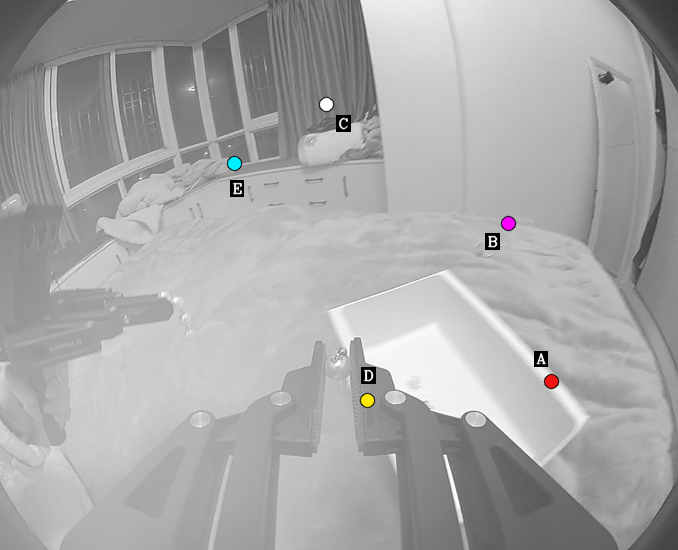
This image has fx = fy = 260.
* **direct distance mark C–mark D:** 2.3 m.
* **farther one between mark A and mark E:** Mark E.
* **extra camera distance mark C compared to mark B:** 1.2 m.
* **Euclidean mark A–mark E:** 2.4 m.
